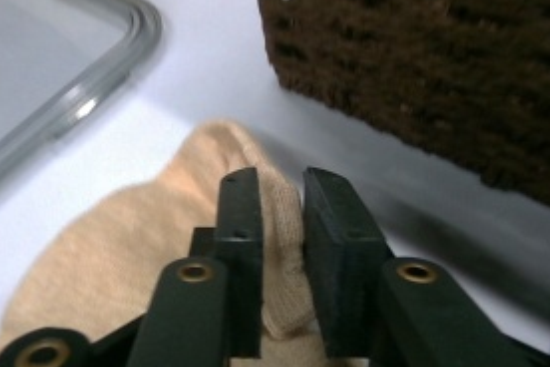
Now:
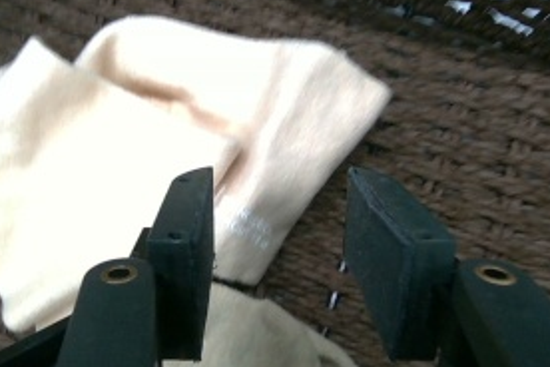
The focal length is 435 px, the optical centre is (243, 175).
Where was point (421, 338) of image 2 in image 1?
on the gripper
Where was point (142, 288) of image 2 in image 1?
on the gripper
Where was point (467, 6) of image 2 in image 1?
out of view
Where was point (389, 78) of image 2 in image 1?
out of view
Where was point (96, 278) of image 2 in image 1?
on the gripper
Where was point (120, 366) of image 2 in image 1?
on the gripper
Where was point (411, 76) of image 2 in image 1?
out of view
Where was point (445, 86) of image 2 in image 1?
out of view
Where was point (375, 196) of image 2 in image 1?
on the gripper
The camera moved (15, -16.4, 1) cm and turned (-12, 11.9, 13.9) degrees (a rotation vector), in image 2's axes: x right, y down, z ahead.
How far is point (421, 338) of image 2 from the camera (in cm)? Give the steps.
In image 1: it moves with the camera, so can't triangulate
Depth: about 7.4 cm
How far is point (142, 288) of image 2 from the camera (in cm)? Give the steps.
In image 1: it moves with the camera, so can't triangulate
Depth: about 6.4 cm
